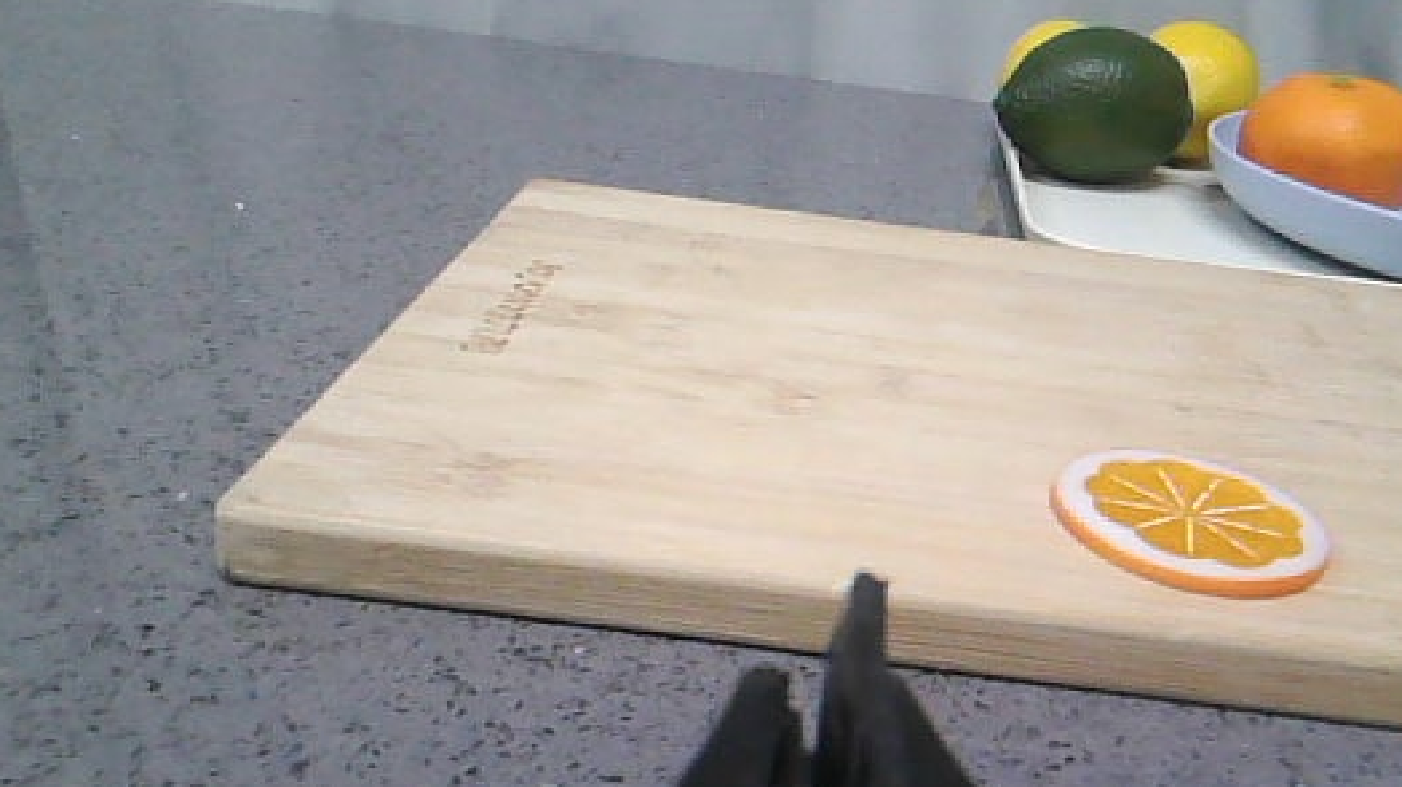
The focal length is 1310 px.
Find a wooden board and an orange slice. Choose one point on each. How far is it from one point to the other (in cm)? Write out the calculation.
Wooden board: pixel (886, 421), depth ≈ 31.8 cm
Orange slice: pixel (1194, 520), depth ≈ 28.1 cm
Gap across the image ≈ 6.8 cm
Depth gap = 31.8 - 28.1 = 3.7 cm
Straight-line distance = sqrt(gap across the image^2 + depth gap^2) = sqrt(6.8^2 + 3.7^2) = 7.7 cm
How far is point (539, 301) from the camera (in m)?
0.360
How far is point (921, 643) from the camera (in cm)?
25.4
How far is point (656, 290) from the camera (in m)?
0.379
